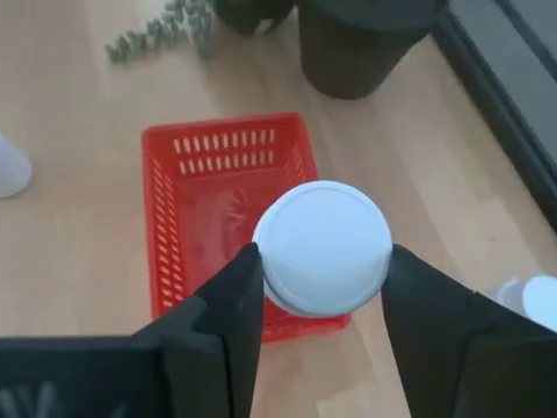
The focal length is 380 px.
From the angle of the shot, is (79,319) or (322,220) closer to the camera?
(322,220)

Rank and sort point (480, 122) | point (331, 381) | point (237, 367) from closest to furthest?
1. point (237, 367)
2. point (331, 381)
3. point (480, 122)

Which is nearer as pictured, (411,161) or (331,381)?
(331,381)

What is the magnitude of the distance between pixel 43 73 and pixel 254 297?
0.351 m

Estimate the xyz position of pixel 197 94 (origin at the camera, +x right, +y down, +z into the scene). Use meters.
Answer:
(-0.073, -0.104, 0.341)

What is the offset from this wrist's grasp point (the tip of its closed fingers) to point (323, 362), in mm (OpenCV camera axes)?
(21, 90, 155)

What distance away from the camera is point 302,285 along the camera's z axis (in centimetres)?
9.4

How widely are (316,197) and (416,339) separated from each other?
0.135ft

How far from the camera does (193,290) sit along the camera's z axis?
0.897 ft

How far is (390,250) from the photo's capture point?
0.096m

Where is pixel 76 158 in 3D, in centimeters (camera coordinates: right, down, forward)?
(-16.6, -4.1, 30.7)

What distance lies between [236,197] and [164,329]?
24.4 centimetres

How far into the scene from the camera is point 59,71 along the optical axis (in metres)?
0.338

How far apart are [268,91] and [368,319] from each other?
0.218m

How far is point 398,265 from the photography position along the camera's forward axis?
9.3 cm

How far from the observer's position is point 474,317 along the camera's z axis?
0.219ft

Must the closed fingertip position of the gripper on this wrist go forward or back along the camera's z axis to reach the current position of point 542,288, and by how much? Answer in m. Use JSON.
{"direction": "forward", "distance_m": 0.116}

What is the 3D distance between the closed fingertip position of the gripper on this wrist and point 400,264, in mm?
26

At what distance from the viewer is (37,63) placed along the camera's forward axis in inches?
13.37

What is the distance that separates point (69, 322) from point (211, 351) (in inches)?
9.66

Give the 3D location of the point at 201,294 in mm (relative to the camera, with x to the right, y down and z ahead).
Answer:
(-15, 17, 76)

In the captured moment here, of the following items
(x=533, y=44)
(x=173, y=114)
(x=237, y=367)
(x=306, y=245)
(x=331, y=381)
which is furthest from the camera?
(x=533, y=44)

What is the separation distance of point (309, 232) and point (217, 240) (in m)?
0.201

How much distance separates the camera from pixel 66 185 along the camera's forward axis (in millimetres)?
297

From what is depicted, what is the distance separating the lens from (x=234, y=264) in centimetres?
9.3

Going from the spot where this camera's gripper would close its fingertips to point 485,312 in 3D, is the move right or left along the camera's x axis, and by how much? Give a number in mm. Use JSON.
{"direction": "right", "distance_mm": 27}
